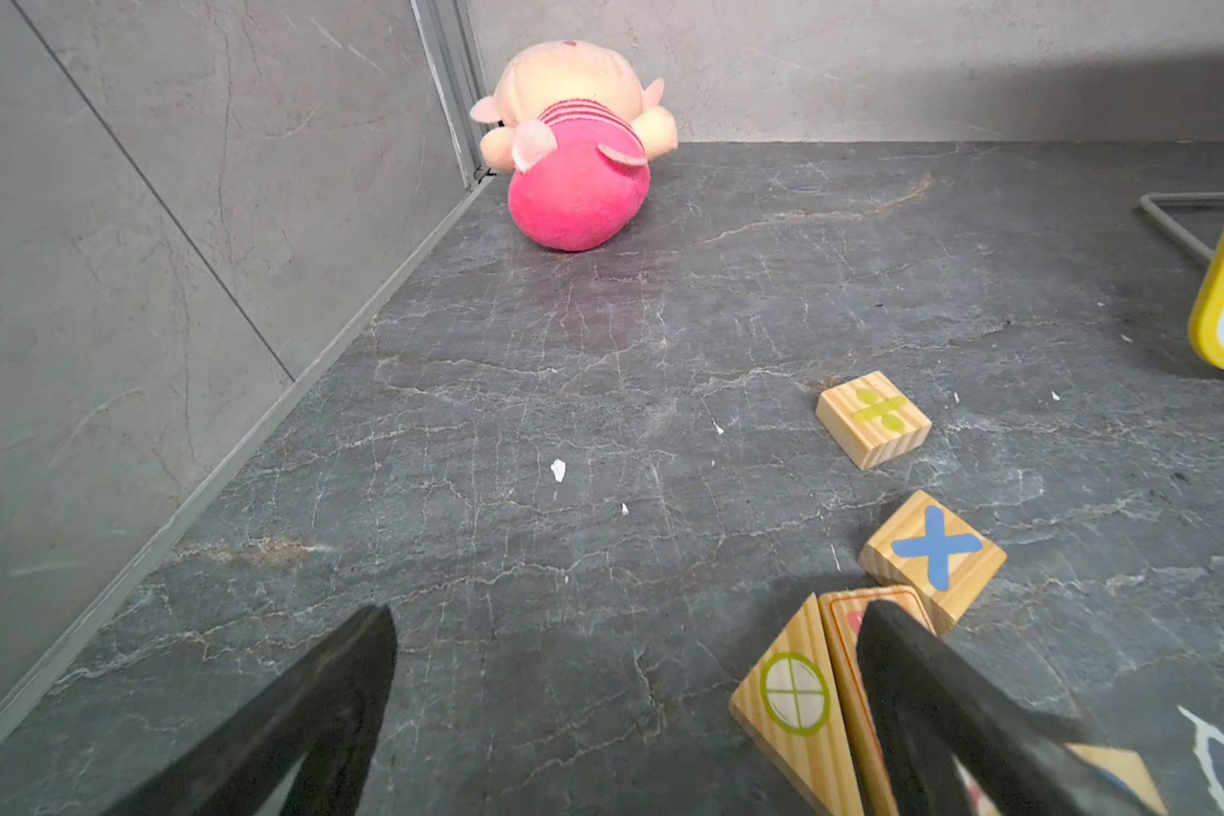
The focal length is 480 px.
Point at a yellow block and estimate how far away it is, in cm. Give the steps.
Location: (873, 419)
Endpoints: (840, 444), (901, 393)
Size in pixels = sqrt((901 - 840)**2 + (444 - 393)**2) = 80 px
Real size ~ 3.2 cm
Distance = focal length * real size / size in pixels = 480 * 3.2 / 80 = 19.2 cm
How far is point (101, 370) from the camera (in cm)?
22.9
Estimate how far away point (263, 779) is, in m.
0.065
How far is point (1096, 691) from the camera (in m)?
0.135
